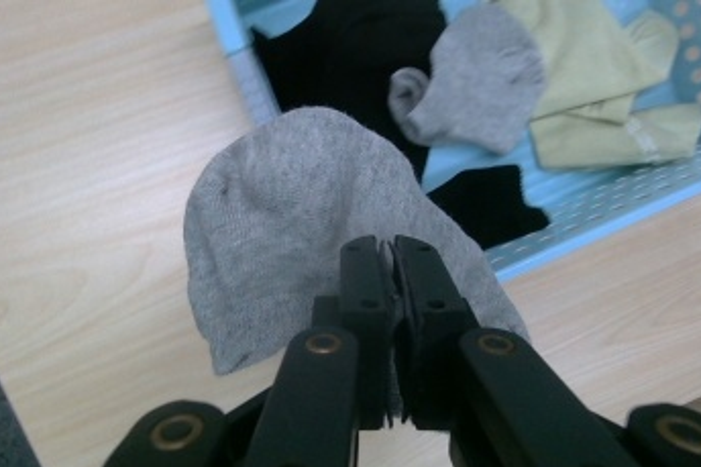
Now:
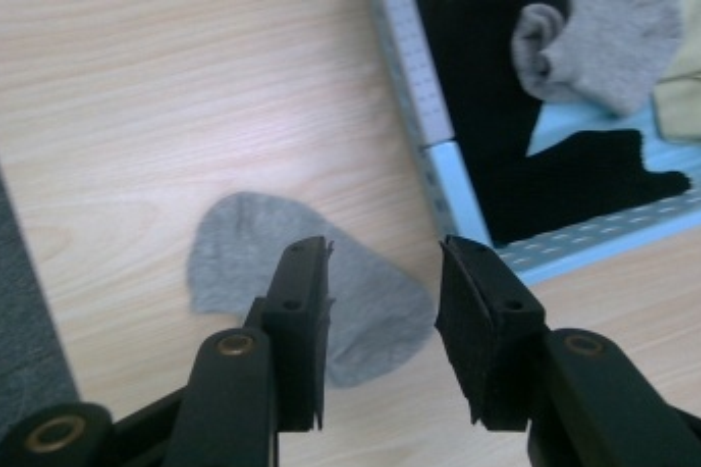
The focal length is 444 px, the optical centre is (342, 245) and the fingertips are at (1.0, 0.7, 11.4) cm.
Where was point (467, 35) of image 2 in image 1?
[348, 98]
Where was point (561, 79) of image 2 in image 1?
[432, 134]
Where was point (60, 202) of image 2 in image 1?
out of view
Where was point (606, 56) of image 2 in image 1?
[474, 107]
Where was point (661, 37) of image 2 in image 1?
[526, 83]
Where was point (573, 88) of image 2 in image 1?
[448, 137]
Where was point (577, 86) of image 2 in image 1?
[451, 136]
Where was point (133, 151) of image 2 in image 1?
[58, 225]
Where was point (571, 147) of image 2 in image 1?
[457, 186]
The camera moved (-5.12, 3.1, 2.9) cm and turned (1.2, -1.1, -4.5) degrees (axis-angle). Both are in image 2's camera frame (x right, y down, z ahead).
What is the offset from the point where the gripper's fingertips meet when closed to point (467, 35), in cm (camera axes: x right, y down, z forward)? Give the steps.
In image 1: (348, 98)
Lens distortion: small
With the camera's turn undone = (348, 98) rotated by (-1.2, 1.1, 4.5) degrees = (368, 109)
Disparity in x = 368 - 467 = -99 px
Pixels from centre = 368 - 342 = 26 px
Depth = (focal length · move right - pixels from centre · move ahead) / disparity = (444 · (-5.12) - 26 · 2.9) / (-99) = (-2273.28 - 75.4) / (-99) = -2348.68 / (-99) = 23.7 cm
Right of the camera = (x - centre x) · depth / focal length = (467 - 342) · 23.7 / 444 = 6.7 cm
Down from the camera = (y - centre y) · depth / focal length = (35 - 245) · 23.7 / 444 = -11.2 cm
From the fingertips = (right, down, depth) - fingertips = (6.7, -11.2, 23.7) - (1.0, 0.7, 11.4) = (5.7, -11.9, 12.3) cm
Between the fingers? no
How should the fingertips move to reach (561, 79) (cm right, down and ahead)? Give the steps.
In image 1: (432, 134)
Lens distortion: small
With the camera's turn undone = (432, 134) rotated by (-1.2, 1.1, 4.5) degrees = (449, 151)
Disparity in x = 449 - 561 = -112 px
Pixels from centre = 449 - 342 = 107 px
Depth = (focal length · move right - pixels from centre · move ahead) / disparity = (444 · (-5.12) - 107 · 2.9) / (-112) = (-2273.28 - 310.3) / (-112) = -2583.58 / (-112) = 23.1 cm
Right of the camera = (x - centre x) · depth / focal length = (561 - 342) · 23.1 / 444 = 11.4 cm
Down from the camera = (y - centre y) · depth / focal length = (79 - 245) · 23.1 / 444 = -8.6 cm
From the fingertips = (right, down, depth) - fingertips = (11.4, -8.6, 23.1) - (1.0, 0.7, 11.4) = (10.4, -9.3, 11.7) cm
Between the fingers? no
